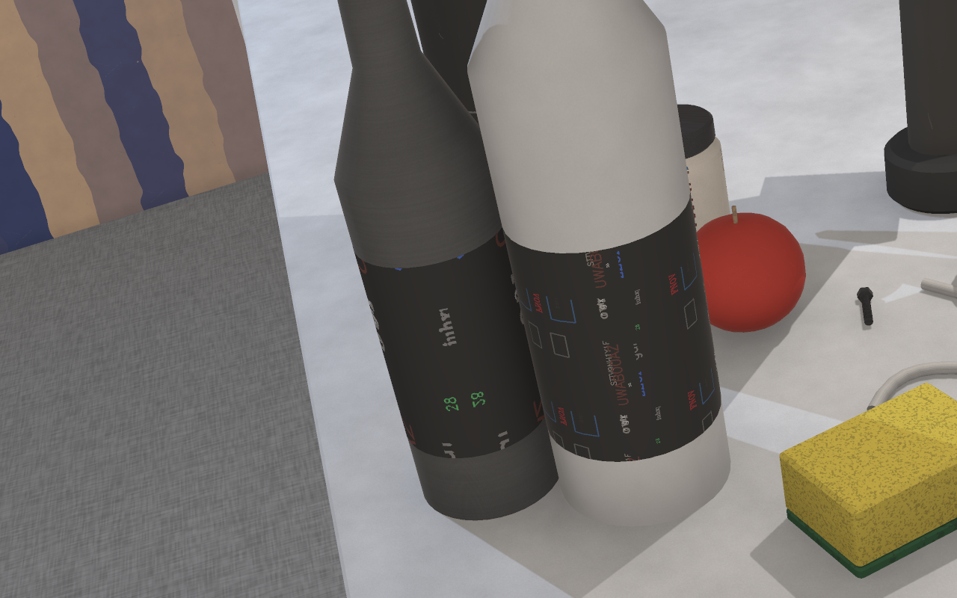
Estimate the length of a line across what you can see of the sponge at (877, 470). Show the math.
Physical span ≈ 6.7 cm
Endpoints: (852, 418), (916, 550)
Apparent span = √((916 - 852)² + (550 - 418)²) = 147 px
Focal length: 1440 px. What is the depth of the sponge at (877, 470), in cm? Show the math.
Depth = focal length · physical span / apparent span = 1440 · 6.7 / 147 = 65.6 cm
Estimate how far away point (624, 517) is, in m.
0.70
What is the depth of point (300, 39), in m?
1.47
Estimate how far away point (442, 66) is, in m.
0.81
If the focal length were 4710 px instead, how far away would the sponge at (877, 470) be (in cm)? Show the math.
Depth = focal length · physical span / apparent span = 4710 · 6.7 / 147 = 214.7 cm
